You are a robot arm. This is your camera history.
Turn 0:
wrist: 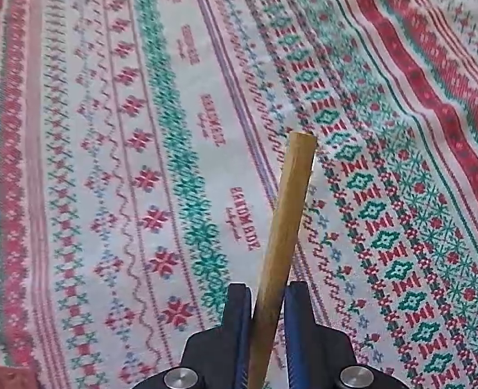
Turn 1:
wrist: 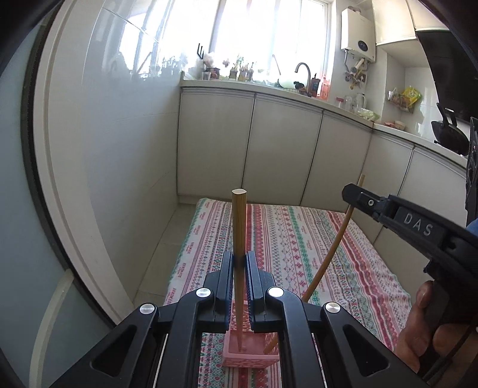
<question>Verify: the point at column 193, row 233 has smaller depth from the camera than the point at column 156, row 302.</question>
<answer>Yes</answer>
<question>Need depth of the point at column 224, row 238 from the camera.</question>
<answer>~18.7 inches</answer>
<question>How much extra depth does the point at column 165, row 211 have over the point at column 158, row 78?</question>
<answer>~16.2 inches</answer>
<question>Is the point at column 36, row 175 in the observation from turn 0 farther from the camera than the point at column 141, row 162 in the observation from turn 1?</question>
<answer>No</answer>
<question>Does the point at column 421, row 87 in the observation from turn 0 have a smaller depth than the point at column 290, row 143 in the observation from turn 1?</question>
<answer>Yes</answer>
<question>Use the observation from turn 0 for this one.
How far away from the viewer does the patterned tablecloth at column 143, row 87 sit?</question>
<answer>~11.9 inches</answer>
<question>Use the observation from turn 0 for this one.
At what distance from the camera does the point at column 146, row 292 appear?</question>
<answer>~9.3 inches</answer>
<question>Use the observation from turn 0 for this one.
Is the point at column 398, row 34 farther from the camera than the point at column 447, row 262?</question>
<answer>Yes</answer>
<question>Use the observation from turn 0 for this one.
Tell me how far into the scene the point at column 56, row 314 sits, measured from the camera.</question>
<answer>~9.4 inches</answer>
